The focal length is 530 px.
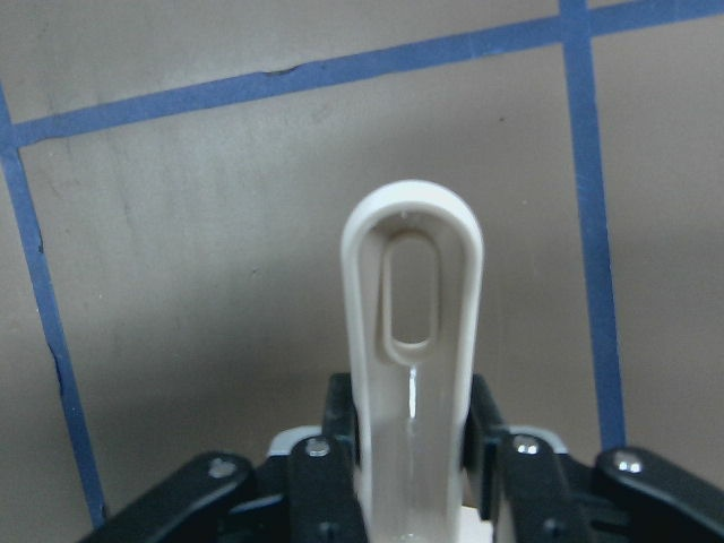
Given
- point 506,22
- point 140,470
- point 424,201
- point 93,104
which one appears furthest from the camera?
point 140,470

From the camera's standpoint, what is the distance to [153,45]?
21.6 cm

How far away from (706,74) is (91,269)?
10.23 inches

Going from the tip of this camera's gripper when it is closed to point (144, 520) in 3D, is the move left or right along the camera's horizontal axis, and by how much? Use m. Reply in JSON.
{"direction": "left", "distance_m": 0.049}

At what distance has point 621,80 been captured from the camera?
7.59 inches

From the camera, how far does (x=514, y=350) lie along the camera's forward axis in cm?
21.4

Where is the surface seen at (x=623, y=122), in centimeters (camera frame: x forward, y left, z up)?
(19.5, -9.3, 5.5)

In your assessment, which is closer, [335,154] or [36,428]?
[335,154]

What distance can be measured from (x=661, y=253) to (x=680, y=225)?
1.2cm

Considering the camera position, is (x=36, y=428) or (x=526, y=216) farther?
(x=36, y=428)

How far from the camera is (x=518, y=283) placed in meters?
0.21

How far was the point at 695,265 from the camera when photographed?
199mm

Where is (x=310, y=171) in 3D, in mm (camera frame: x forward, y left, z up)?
(215, 25, 40)

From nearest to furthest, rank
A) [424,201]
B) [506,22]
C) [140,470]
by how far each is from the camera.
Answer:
[424,201] < [506,22] < [140,470]

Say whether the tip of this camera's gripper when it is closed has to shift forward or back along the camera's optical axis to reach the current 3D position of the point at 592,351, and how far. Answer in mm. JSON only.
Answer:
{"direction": "forward", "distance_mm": 51}

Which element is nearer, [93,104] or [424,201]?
[424,201]

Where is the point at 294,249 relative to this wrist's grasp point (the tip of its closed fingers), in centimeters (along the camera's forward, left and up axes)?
(6.2, 4.3, 4.8)

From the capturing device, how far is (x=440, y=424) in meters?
0.15

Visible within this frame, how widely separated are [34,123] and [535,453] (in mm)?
240

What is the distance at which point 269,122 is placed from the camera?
21.4cm

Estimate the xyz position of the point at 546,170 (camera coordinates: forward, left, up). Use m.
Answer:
(0.202, -0.067, 0.038)

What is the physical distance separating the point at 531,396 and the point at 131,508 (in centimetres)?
16.5

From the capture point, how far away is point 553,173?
201mm

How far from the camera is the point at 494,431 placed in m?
0.12

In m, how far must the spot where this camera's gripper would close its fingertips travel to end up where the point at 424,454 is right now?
0.02

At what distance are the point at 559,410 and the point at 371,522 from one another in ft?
0.31

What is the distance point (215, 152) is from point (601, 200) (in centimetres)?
15.5
